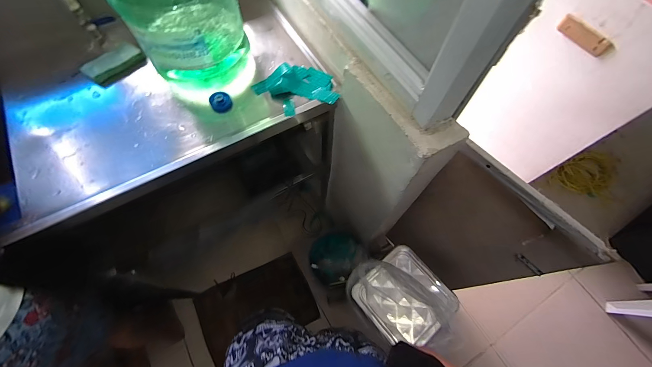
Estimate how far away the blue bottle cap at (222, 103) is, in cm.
74.0
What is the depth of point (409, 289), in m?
0.926
